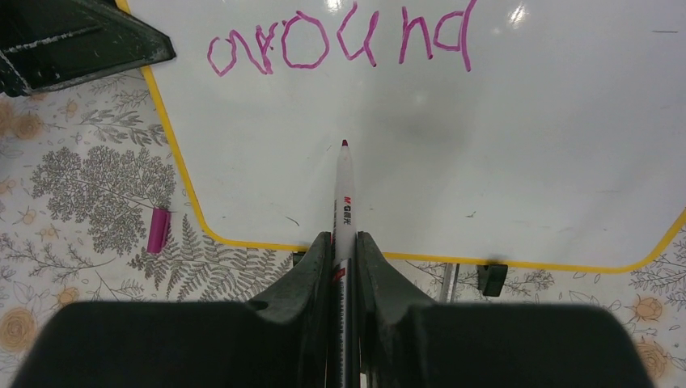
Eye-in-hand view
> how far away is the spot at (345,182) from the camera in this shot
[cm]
16.2 centimeters
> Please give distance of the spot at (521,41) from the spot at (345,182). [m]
0.116 meters
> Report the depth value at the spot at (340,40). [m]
0.187 meters
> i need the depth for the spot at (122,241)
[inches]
12.9 inches
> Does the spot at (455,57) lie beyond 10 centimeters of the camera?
yes
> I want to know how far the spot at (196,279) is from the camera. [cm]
31.6 centimeters
